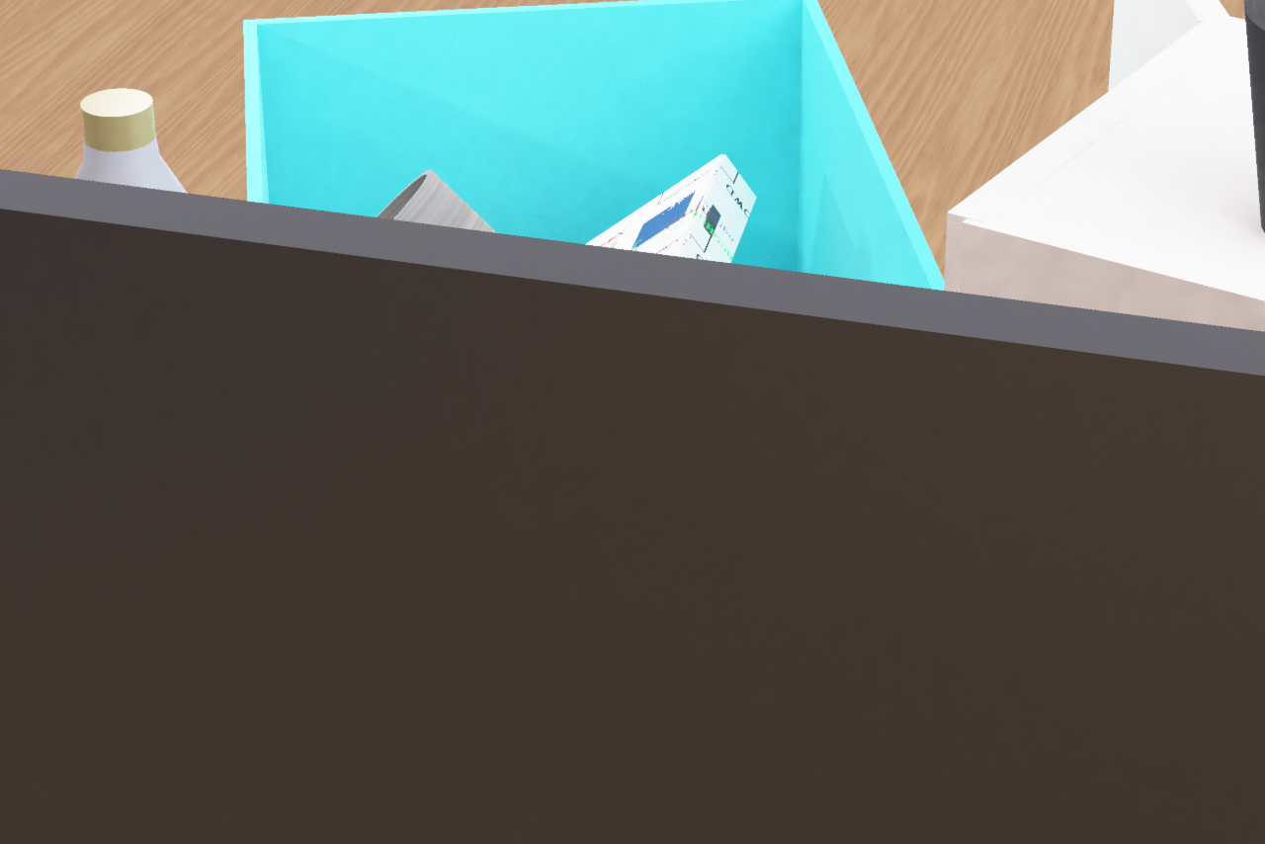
distance between the surface at (232,56) and the surface at (515,229) = 2.30 m.
the surface at (490,187) camera range = 1.71 m.
point-to-point distance the surface at (270,131)–the surface at (139,32) = 2.42 m.
